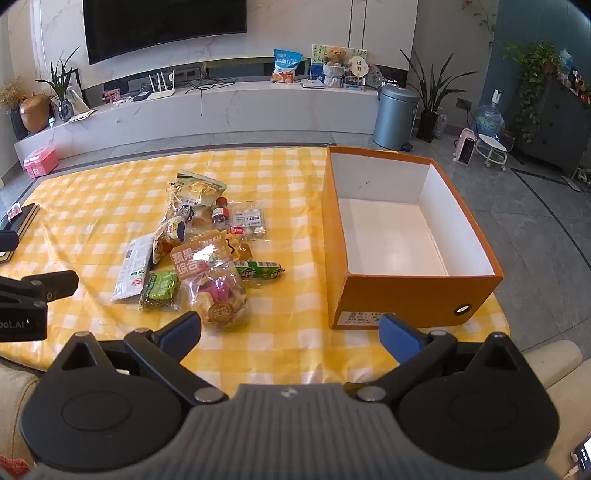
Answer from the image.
The depth at the empty orange box located at (414, 295) is 0.293m.
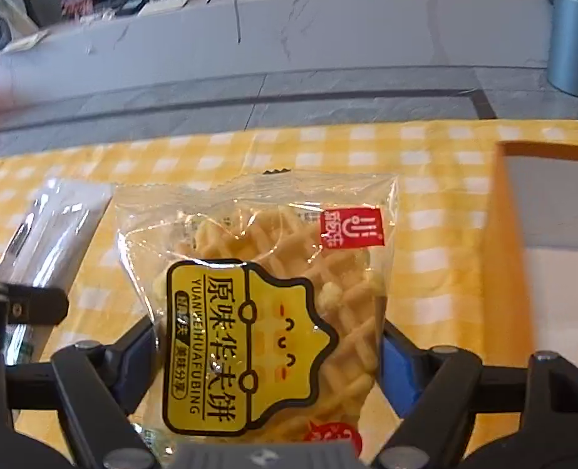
The depth at the spot at (407, 364) is 0.108m.
